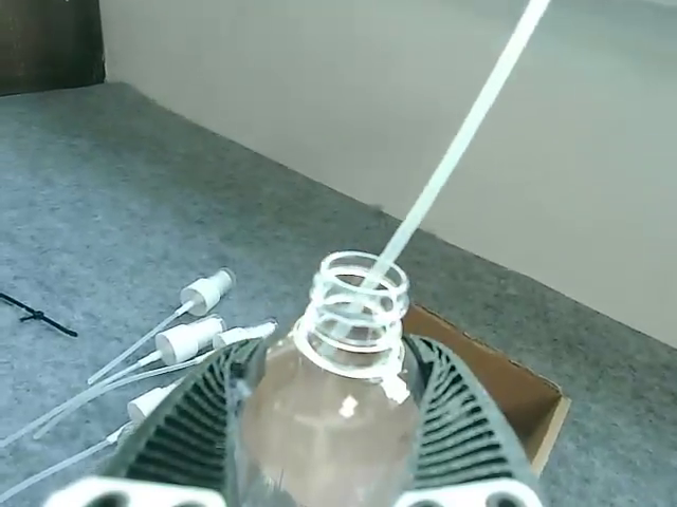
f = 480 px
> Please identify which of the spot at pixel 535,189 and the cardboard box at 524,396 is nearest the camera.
cardboard box at 524,396
